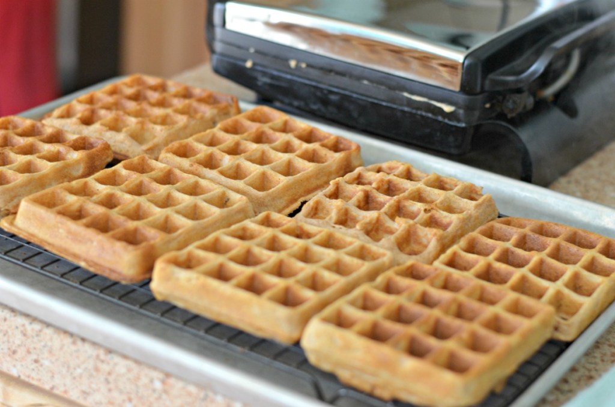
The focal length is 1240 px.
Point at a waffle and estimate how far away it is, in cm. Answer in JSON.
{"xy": [266, 275], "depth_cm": 74.0}
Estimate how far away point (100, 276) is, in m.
0.789
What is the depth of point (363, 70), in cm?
95.9
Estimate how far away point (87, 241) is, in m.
0.768
